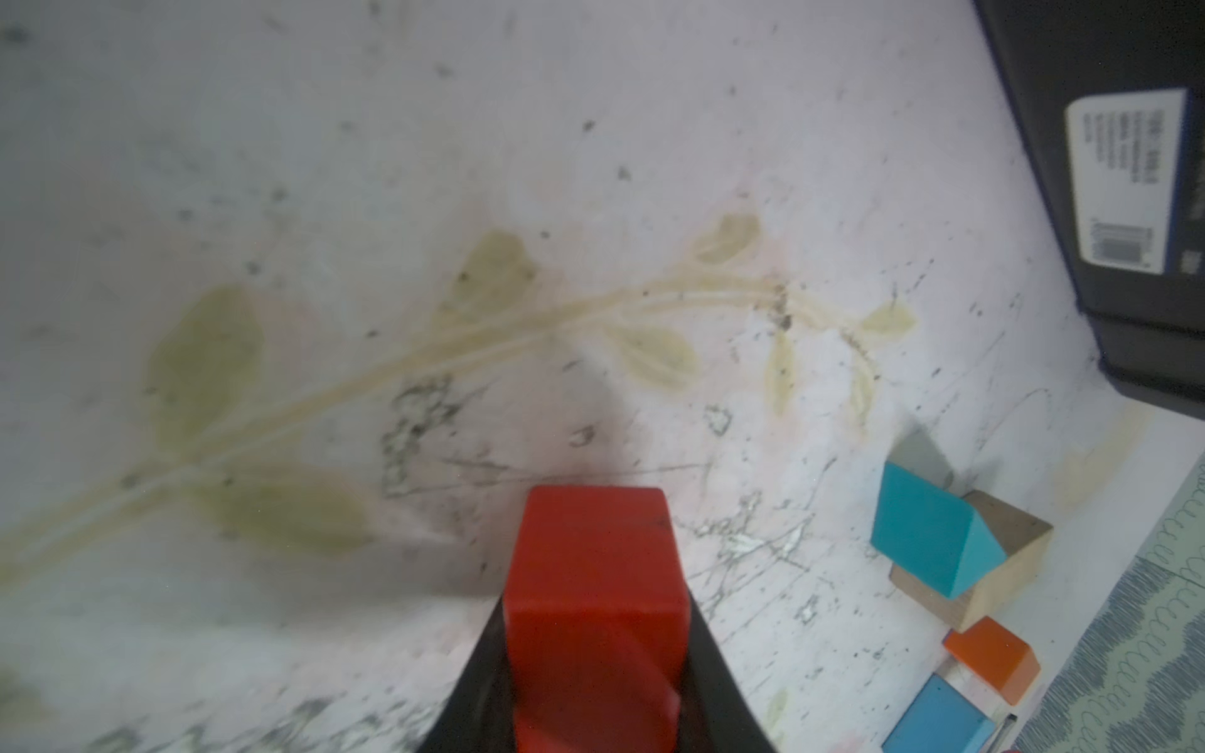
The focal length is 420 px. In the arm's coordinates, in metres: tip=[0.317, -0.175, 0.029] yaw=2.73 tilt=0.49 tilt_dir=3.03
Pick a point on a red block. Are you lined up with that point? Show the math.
Red block: at (596, 600)
Going straight down, the gripper lands at: (595, 606)
Offset right in the image ≈ -0.009 m
Offset up in the image ≈ 0.024 m
Image right, in the arm's axes = (cos(yaw), sin(yaw)) = (cos(2.73), sin(2.73)) = (-0.916, 0.400)
Image up, in the arm's axes = (-sin(yaw), cos(yaw)) = (-0.400, -0.916)
Move = offset right × image right + offset up × image up = -0.009 × (-0.916, 0.400) + 0.024 × (-0.400, -0.916) = (-0.001, -0.026) m
Goal = tip + move = (0.317, -0.175) + (-0.001, -0.026) = (0.316, -0.201) m
Distance to move = √((-0.001)² + (-0.026)²) = 0.026 m
Lined up (within 0.02 m)? 0.026 ≥ 0.02, so no
